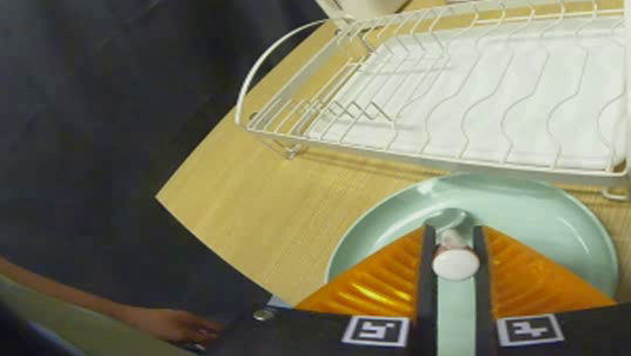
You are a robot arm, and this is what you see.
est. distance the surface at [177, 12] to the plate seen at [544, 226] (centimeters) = 110.5
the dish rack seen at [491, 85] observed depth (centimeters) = 34.9
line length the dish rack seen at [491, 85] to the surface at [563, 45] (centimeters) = 9.5
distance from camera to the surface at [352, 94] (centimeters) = 51.0
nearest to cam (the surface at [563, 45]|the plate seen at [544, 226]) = plate seen at [544, 226]
